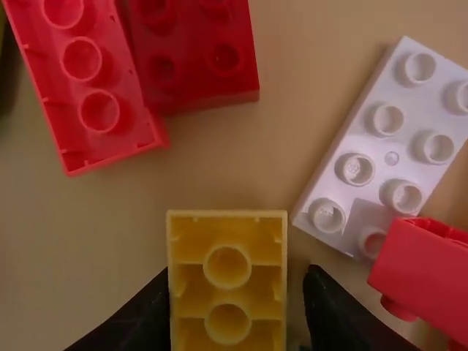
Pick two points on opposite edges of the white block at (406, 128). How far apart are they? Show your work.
Physical span ≈ 6.5 cm
Endpoints: (336, 249), (448, 59)
Span in the image = sqrt((448 - 336)^2 + (249 - 59)^2) = 221 px
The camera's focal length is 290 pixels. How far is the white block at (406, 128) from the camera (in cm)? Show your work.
Distance from the camera = focal length * physical span / span in the image = 290 * 6.5 / 221 = 8.5 cm
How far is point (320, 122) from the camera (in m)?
0.094
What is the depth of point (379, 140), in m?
0.086
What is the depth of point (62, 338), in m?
0.109
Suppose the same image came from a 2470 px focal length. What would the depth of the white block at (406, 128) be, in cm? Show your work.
Distance from the camera = focal length * physical span / span in the image = 2470 * 6.5 / 221 = 72.6 cm
